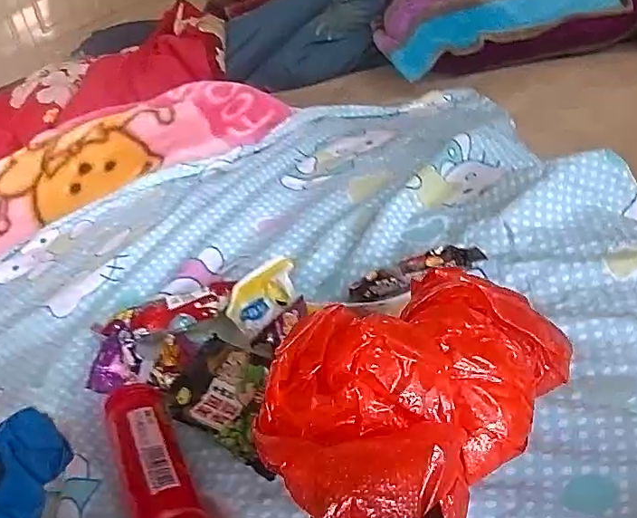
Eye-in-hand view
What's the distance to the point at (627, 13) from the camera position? 640 mm.
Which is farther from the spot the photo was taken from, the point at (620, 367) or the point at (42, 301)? The point at (42, 301), I'd say.
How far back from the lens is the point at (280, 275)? The camera is 293 mm from the point at (280, 275).
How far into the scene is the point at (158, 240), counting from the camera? Close to 444 mm.
